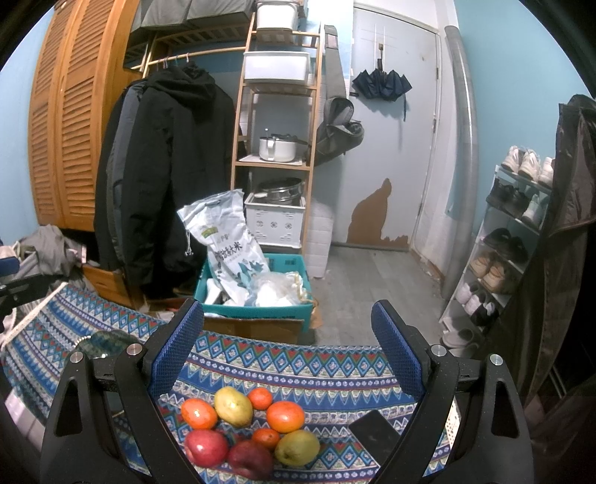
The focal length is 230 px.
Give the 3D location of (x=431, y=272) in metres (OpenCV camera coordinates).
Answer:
(1.089, 0.243, 1.500)

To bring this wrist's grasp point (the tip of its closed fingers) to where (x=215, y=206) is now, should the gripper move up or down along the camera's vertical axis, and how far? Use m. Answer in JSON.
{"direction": "up", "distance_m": 0.144}

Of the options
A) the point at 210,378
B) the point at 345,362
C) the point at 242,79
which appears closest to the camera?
the point at 210,378

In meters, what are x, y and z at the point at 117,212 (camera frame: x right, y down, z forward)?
(-0.572, -0.095, 0.610)

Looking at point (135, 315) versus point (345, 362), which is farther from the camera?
point (135, 315)

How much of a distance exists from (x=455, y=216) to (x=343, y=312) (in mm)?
1067

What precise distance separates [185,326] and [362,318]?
1.14 metres

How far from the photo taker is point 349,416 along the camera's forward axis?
0.34m

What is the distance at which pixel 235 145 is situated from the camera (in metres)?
0.78

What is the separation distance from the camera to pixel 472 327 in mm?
829

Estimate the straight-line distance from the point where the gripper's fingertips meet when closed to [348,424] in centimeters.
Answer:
38.2

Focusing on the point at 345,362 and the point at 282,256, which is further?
the point at 282,256

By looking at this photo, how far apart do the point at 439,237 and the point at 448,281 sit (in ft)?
1.34

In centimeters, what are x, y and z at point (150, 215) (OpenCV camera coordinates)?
(-42.9, -7.8, 62.2)

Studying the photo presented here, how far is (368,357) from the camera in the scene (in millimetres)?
444

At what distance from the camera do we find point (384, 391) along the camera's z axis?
0.38 metres

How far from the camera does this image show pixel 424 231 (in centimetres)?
162.3

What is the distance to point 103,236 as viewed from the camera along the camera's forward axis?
65.6cm

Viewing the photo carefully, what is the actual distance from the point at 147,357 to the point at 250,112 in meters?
1.12

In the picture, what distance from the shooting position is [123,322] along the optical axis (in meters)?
0.46

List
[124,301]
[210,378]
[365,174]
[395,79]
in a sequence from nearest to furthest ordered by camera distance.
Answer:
[210,378] < [124,301] < [395,79] < [365,174]

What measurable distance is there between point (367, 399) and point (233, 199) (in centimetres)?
67.1

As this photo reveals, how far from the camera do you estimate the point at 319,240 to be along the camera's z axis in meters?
1.27

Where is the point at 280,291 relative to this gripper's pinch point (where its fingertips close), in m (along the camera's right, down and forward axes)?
(-0.025, 0.116, 0.553)

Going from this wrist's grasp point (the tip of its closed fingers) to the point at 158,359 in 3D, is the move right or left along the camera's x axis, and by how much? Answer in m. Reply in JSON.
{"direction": "left", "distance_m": 0.048}

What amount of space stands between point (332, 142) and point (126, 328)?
36.00 inches

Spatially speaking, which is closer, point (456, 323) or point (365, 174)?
point (456, 323)
